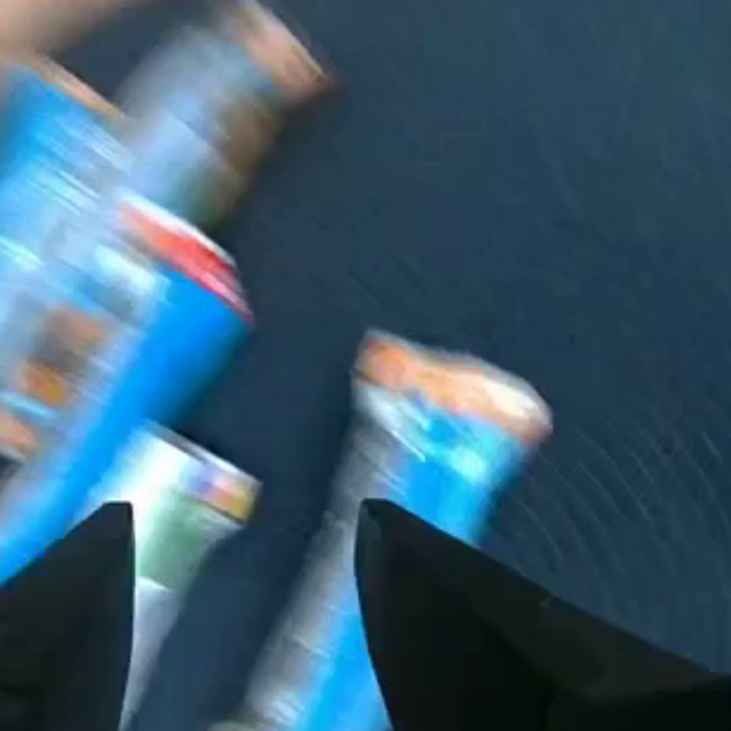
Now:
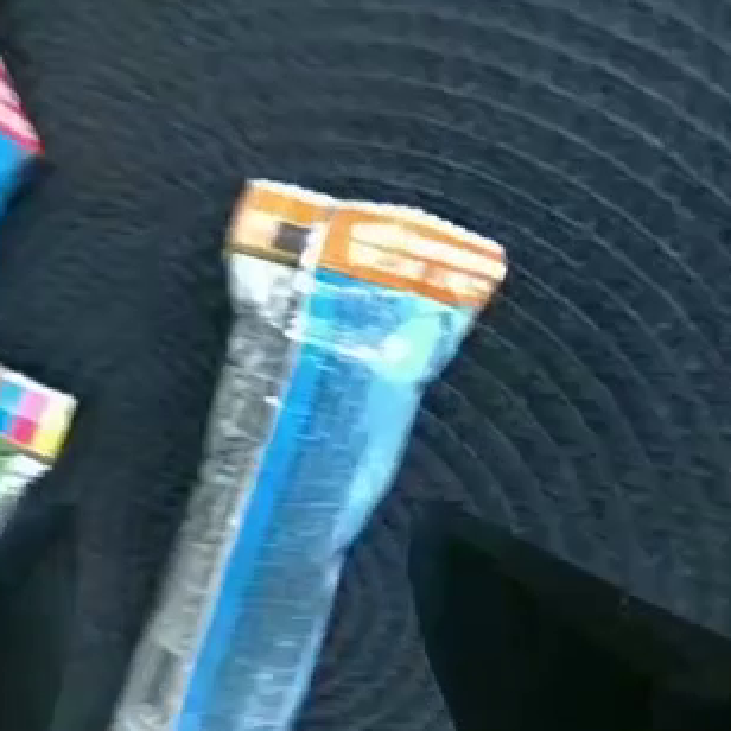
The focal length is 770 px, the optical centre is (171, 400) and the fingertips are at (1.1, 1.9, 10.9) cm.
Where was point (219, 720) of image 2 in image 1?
[335, 697]
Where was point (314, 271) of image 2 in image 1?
[413, 397]
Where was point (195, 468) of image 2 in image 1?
[320, 516]
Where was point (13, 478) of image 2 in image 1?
[219, 531]
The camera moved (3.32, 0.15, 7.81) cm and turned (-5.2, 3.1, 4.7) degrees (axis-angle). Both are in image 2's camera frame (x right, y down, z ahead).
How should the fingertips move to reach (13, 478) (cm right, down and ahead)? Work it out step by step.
Match in image 1: (219, 531)
Lens distortion: small
With the camera's turn undone = (219, 531) rotated by (5.2, -3.1, -4.7) degrees = (185, 457)
Shift in x = 185 - 13 = 172 px
Pixels from centre = 185 - 171 = 14 px
Depth = (focal length * move right - pixels from centre * move ahead) / shift = (770 * 3.32 - 14 * 7.81) / 172 = (2556.4 - 109.34) / 172 = 2447.06 / 172 = 14.2 cm
Right of the camera = (x - centre x) * depth / focal length = (13 - 171) * 14.2 / 770 = -2.9 cm
Down from the camera = (y - centre y) * depth / focal length = (478 - 400) * 14.2 / 770 = 1.4 cm
Offset = (right, down, depth) - fingertips = (-2.9, 1.4, 14.2) - (1.1, 1.9, 10.9) = (-4.0, -0.5, 3.3) cm
Between the fingers? no
